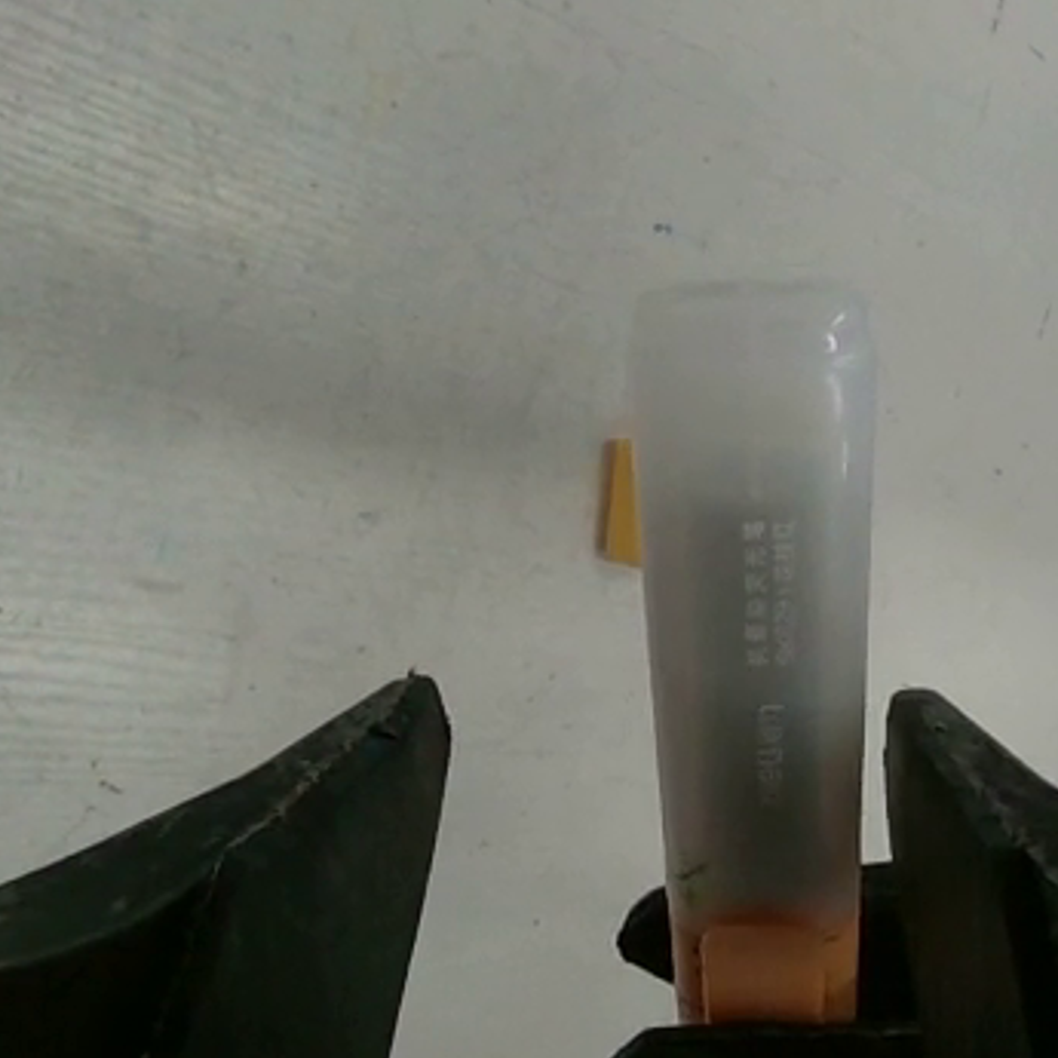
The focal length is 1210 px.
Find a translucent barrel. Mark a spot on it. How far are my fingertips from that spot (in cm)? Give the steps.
Where the fingertips would meet: pixel (660, 708), depth: about 14.9 cm
Translucent barrel: pixel (752, 562), depth: about 11.9 cm
Ahead = object depth - fingertip depth = 11.9 - 14.9 = -3.0 cm
Right of the fingertips: about 1.0 cm
Down from the fingertips: about -1.8 cm
Distance = sqrt(ahead^2 + right^2 + down^2) = sqrt((-3.0)^2 + 1.0^2 + (-1.8)^2) = 3.6 cm
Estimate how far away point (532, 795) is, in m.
0.41
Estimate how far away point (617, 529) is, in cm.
39.7
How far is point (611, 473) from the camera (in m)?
0.39
